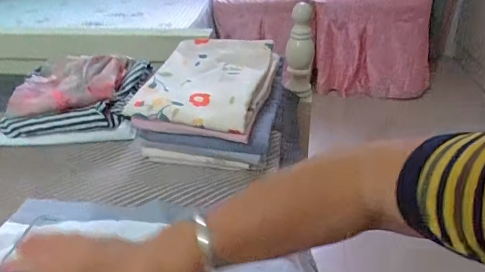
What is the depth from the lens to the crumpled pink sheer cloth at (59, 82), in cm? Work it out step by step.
Edge pixels: (11, 95), (126, 70)
Real size across the view ≈ 21.6 cm
Size in pixels = √((126 - 11)² + (95 - 70)²) = 118 px
Focal length ≈ 410 px
Distance = focal length × real size / size in pixels = 410 × 21.6 / 118 = 75.1 cm
